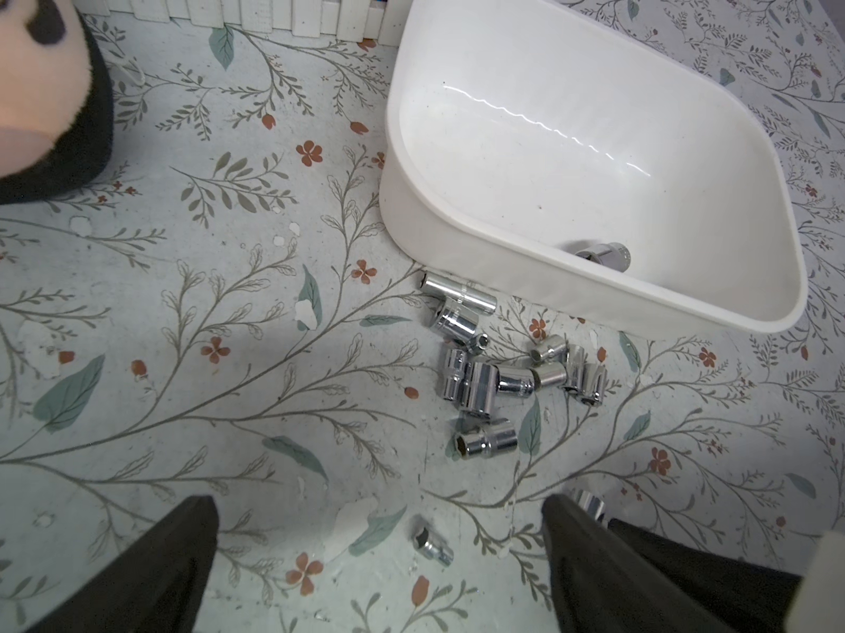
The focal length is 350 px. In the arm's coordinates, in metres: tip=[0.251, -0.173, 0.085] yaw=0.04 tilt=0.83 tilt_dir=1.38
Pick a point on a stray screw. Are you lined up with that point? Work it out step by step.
Stray screw: pixel (433, 545)
Where the gripper would land if lowered straight down: (346, 483)
Gap right in the image: about 0.040 m
Gap up in the image: about -0.026 m
Image right, in the arm's axes = (cos(yaw), sin(yaw)) = (cos(0.04), sin(0.04)) = (0.999, 0.040)
Image up, in the arm's axes = (-sin(yaw), cos(yaw)) = (-0.040, 0.999)
Move = gap right * image right + gap up * image up = 0.040 * (0.999, 0.040) + (-0.026) * (-0.040, 0.999) = (0.041, -0.024) m
Goal = tip + move = (0.251, -0.173) + (0.041, -0.024) = (0.292, -0.197) m
Distance to move = sqrt(0.041^2 + (-0.024)^2) = 0.048 m
Lined up (within 0.02 m)? 0.048 >= 0.02, so no
